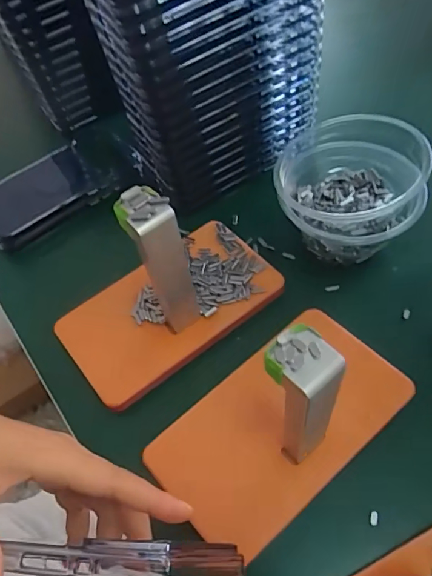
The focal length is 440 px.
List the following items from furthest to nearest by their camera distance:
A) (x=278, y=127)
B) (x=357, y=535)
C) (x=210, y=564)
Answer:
(x=278, y=127), (x=357, y=535), (x=210, y=564)

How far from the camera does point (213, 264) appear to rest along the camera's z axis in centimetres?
37.5

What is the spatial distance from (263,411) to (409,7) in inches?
22.39

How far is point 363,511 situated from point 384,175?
0.861ft

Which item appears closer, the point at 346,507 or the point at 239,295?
the point at 346,507

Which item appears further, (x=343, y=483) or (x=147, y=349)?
(x=147, y=349)

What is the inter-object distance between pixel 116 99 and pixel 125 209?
0.302 m

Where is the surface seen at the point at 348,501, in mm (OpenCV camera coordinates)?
(85, 137, 270)

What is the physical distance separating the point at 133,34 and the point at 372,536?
1.153ft

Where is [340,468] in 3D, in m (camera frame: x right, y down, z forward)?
(0.081, 0.118, 0.277)

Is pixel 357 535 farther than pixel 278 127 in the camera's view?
No

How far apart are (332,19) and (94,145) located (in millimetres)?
345

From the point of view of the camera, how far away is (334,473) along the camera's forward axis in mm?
274

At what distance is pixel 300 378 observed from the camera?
19.4 centimetres

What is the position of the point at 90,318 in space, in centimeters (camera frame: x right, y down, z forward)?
(-10.2, 2.6, 36.2)

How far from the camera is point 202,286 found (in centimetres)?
36.0

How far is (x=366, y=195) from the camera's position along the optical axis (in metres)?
0.378

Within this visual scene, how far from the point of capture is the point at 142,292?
0.367 meters

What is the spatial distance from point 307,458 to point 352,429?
3.7 centimetres

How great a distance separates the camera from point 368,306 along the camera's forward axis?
0.356m

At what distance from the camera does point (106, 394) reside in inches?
12.67

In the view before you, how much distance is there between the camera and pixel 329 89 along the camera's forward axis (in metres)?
0.653

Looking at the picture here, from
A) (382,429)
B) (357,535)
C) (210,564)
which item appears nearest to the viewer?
(210,564)
